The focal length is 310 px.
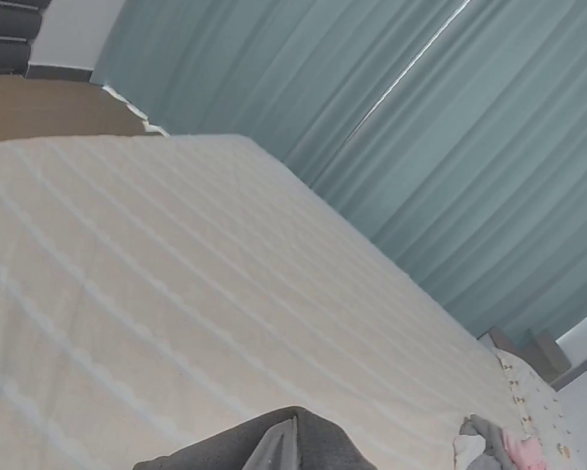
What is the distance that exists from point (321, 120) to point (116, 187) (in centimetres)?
115.5

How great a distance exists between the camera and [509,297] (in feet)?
4.710

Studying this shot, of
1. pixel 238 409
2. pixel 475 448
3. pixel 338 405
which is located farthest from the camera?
pixel 475 448

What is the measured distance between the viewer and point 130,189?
1.739 ft

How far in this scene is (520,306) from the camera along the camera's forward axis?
1456mm

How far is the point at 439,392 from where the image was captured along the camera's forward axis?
0.648 m

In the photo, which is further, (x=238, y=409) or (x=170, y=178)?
(x=170, y=178)

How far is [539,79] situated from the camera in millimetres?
1100

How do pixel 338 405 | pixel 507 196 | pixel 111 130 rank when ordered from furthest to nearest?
pixel 111 130
pixel 507 196
pixel 338 405

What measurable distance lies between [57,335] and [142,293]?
0.128 m

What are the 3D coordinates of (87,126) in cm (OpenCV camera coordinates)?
(-101.0, -55.6, 132.9)

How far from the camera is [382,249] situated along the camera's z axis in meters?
1.557

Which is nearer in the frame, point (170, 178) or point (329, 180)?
point (170, 178)

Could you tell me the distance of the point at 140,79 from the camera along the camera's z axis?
1.676 meters

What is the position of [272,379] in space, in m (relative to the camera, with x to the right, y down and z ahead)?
(-0.031, 0.200, 0.399)

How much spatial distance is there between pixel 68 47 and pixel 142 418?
2096mm

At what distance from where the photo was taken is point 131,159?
607mm

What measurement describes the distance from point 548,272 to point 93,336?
190.2 centimetres

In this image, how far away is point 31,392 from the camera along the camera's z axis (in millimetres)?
204

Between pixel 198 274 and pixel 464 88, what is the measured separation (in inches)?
55.24

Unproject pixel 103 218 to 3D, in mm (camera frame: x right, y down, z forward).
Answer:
(-291, -30, 431)

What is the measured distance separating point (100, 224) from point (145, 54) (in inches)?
67.45

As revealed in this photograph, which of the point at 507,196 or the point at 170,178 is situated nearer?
the point at 170,178
